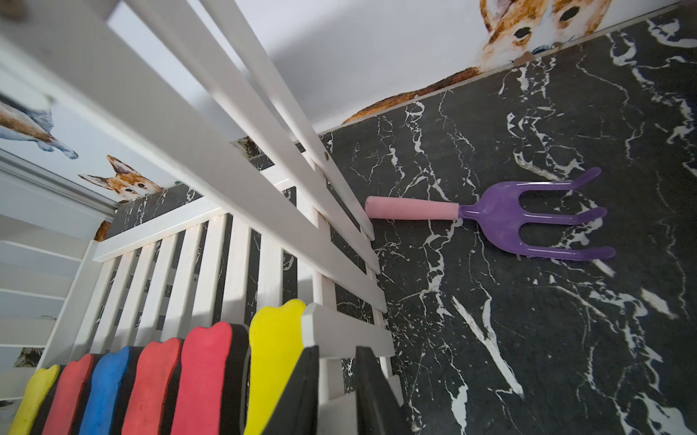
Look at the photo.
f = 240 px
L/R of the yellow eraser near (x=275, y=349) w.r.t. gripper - left
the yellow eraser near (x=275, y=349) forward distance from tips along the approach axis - 22mm
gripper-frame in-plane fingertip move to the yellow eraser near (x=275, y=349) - 33mm to the left and 24mm down
